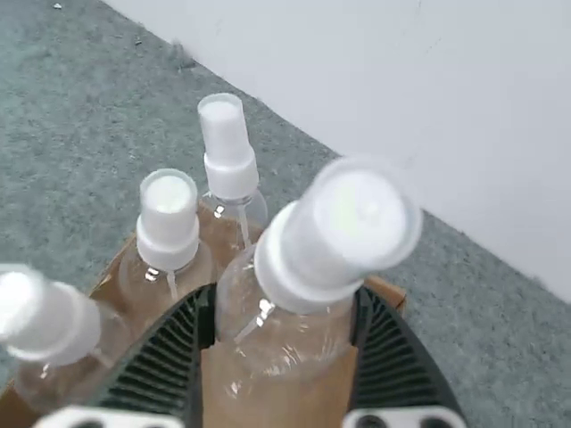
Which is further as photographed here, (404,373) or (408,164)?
(408,164)

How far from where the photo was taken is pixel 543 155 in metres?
0.274

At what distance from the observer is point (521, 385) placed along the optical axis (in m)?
0.282

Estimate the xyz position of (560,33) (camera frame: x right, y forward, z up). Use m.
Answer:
(0.159, 0.229, 0.102)

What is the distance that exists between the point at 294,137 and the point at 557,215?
0.228 metres

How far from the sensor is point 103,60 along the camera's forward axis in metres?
0.395

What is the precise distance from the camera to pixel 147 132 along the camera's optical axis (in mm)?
349

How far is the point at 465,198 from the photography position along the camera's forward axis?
1.085 feet

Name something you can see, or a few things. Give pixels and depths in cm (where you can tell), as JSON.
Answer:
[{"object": "white wall", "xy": [401, 89], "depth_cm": 30.6}, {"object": "cardboard box", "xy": [385, 288]}, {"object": "clear bottle", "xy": [295, 329]}]

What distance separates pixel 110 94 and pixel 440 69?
27.8 centimetres

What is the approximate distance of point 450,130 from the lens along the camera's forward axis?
304 mm

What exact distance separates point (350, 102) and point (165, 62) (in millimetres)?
196

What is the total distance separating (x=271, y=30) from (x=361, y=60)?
0.087m

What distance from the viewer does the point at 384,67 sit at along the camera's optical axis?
30.4 centimetres

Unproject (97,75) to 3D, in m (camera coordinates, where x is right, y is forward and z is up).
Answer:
(-0.172, 0.380, 0.129)

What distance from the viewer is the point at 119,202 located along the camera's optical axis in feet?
0.992

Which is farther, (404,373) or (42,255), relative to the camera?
(42,255)

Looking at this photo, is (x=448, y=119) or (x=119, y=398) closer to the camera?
(x=119, y=398)
